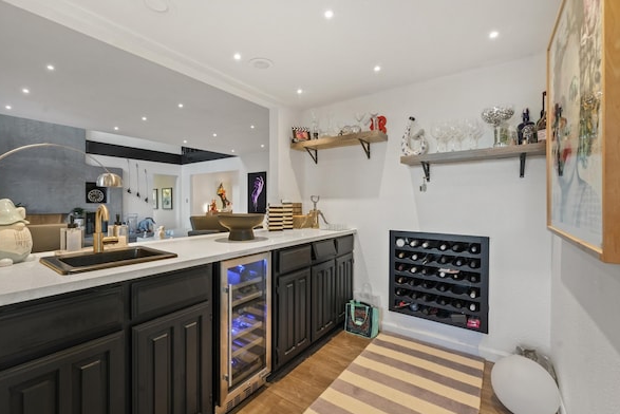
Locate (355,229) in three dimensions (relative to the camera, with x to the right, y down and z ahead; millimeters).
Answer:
(479, 241, 2917)

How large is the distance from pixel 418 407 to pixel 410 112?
2.34 m

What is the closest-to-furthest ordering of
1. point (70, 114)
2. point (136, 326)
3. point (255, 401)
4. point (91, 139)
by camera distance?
1. point (136, 326)
2. point (255, 401)
3. point (70, 114)
4. point (91, 139)

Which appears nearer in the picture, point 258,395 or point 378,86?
point 258,395

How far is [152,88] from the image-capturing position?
9.80 ft

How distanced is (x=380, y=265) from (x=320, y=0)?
2.23 metres

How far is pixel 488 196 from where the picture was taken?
7.47ft

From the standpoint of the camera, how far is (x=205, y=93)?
3.12 metres

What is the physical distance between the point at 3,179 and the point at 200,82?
215 inches

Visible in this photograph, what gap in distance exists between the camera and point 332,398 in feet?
5.81

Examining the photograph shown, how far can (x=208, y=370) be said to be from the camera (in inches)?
59.5

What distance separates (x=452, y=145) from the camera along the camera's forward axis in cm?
238

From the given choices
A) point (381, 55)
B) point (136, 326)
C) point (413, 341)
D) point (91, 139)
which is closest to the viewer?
point (136, 326)

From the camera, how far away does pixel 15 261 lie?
1.35 metres

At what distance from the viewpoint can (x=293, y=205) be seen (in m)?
3.11

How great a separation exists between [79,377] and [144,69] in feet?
8.21

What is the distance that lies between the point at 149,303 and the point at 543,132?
8.57ft

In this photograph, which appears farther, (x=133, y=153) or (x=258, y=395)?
(x=133, y=153)

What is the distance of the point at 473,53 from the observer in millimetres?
2084

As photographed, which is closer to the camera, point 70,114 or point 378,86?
point 378,86

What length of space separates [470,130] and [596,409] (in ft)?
5.93

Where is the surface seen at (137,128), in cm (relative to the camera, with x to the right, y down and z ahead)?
(-298, -136, 480)

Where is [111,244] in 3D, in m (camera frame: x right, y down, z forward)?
(-1.27, 0.24, 1.77)
